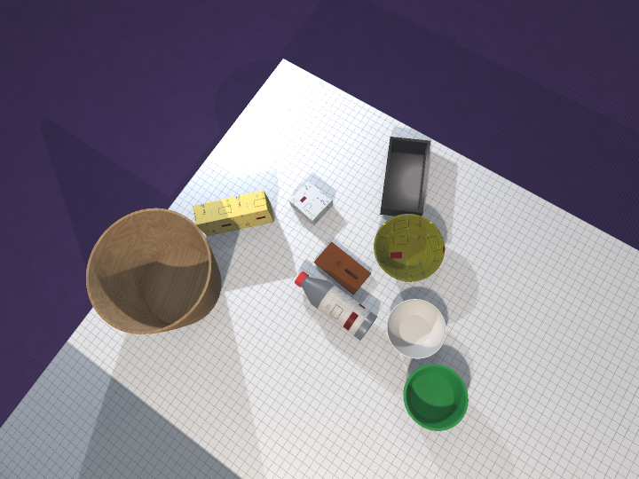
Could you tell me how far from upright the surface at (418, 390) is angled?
about 90 degrees
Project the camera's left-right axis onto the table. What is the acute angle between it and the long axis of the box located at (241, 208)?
about 11 degrees
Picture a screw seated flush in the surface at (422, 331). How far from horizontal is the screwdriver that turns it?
about 90 degrees
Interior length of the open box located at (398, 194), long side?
about 149 millimeters
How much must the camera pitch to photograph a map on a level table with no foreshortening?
about 16 degrees
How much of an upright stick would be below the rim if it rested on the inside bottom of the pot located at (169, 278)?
about 167 millimeters
